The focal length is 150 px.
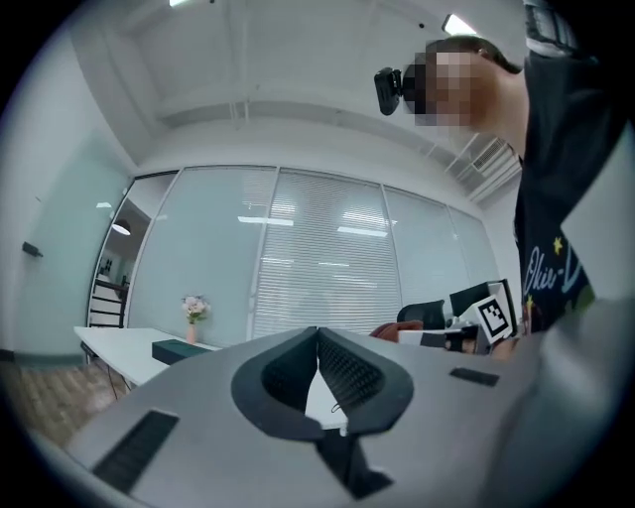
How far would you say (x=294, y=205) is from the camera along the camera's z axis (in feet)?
3.89

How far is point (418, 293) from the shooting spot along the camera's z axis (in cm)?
107.5

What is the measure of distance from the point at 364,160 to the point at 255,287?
174.9 centimetres

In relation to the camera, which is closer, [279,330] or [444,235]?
[279,330]

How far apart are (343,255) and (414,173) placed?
1.64 meters

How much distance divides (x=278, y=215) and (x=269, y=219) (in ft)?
0.25

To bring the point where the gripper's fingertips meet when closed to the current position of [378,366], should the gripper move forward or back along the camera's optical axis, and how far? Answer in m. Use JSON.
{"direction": "back", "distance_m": 0.053}

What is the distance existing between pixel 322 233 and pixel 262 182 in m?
0.74

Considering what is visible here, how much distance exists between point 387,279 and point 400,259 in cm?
22.7

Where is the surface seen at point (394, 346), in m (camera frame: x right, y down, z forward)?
(0.045, 0.055, 0.074)

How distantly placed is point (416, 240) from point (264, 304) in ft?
4.56

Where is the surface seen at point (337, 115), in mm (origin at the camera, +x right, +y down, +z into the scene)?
(290, -1984, 1684)

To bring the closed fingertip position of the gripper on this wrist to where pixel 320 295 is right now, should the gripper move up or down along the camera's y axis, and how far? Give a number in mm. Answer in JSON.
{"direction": "down", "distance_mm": 225}

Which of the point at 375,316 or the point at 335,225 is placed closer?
the point at 375,316

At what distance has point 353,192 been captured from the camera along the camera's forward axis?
133.9 centimetres

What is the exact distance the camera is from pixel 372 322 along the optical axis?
955 mm

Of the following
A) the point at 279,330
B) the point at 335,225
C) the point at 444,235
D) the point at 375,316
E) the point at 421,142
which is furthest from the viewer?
the point at 421,142

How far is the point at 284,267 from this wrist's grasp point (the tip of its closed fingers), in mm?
925

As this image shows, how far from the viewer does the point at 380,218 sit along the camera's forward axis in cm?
127.8

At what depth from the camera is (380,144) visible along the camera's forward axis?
1768 millimetres

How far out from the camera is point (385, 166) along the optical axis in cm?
157.7

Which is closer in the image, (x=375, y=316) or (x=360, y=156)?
(x=375, y=316)

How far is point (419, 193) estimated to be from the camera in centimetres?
149.2

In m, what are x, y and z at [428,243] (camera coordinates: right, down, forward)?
(1.084, -0.099, 1.273)

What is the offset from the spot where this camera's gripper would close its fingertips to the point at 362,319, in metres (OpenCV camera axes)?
(0.301, 0.403, 0.844)

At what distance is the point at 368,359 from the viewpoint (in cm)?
6.3

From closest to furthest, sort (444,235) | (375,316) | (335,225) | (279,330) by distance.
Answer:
(279,330) < (375,316) < (335,225) < (444,235)
